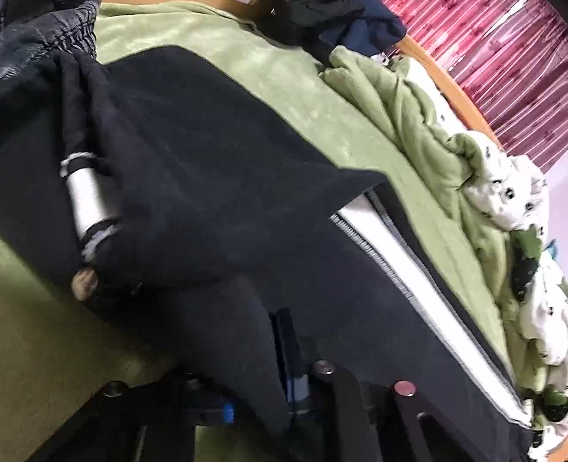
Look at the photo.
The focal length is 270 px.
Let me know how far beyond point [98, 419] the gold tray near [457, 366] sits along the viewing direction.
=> I don't see a gold tray.
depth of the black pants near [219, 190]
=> 14.4 cm.
